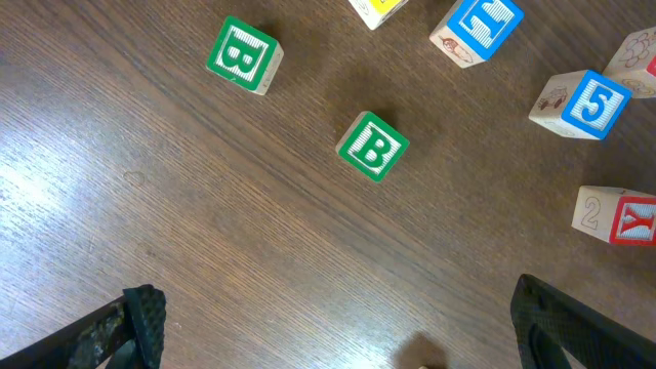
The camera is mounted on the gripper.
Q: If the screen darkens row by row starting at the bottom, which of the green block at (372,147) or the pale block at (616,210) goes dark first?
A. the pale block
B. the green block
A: A
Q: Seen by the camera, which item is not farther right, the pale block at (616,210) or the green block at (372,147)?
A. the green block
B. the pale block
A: A
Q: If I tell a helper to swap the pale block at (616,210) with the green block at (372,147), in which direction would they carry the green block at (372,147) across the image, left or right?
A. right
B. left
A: A
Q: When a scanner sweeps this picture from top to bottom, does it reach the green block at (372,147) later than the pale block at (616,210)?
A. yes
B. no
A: B
